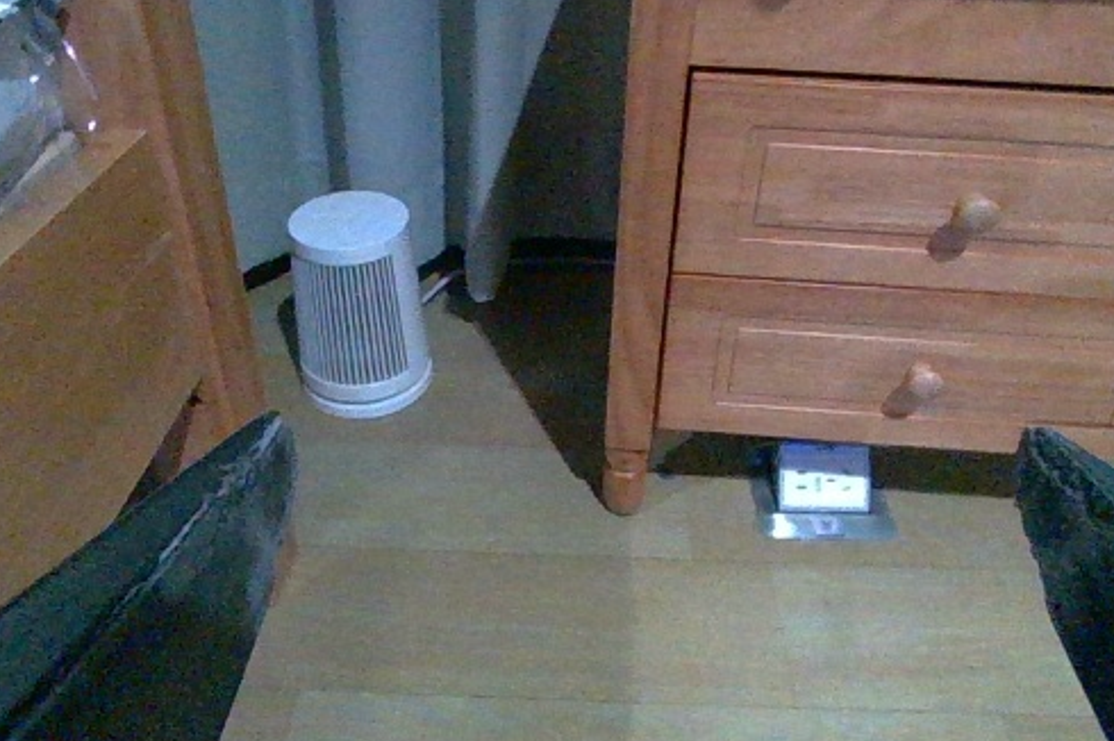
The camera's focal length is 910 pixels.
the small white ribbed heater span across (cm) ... 11.6
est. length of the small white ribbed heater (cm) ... 21.4
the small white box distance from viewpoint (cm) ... 76.9
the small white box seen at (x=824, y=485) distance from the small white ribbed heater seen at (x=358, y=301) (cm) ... 43.6
